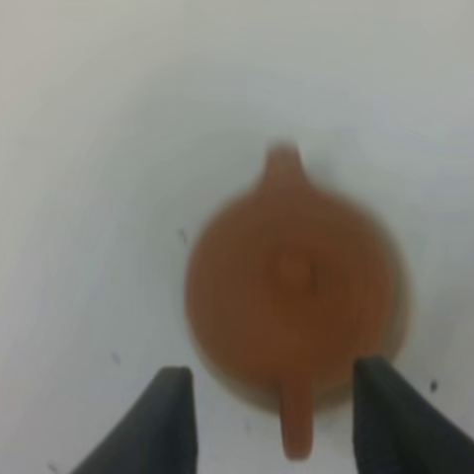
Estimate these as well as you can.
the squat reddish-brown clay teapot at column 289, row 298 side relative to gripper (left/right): right
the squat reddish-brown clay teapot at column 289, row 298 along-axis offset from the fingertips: 0.139 meters
